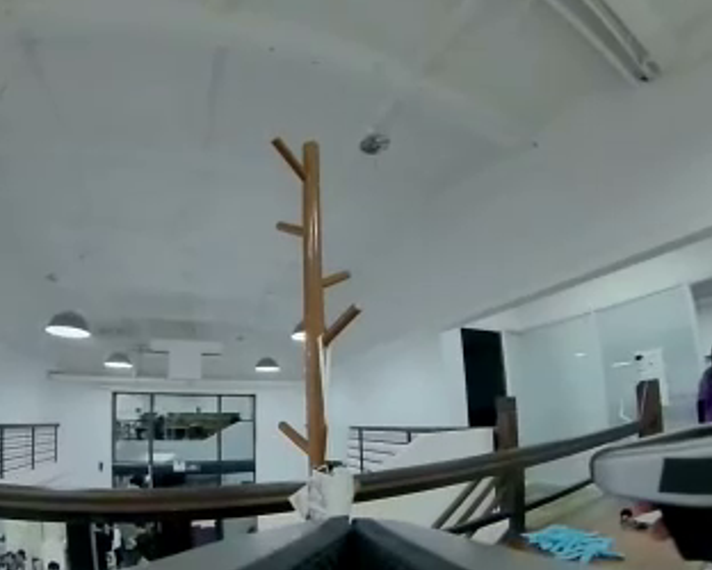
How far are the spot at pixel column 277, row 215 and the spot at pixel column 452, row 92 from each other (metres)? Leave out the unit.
2.280
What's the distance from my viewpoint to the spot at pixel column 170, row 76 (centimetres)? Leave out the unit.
230.6
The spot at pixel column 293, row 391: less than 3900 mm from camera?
No
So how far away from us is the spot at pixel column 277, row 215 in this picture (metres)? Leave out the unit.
4.021
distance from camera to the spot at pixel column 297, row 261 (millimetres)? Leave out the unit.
4839
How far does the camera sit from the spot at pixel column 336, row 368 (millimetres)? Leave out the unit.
6111
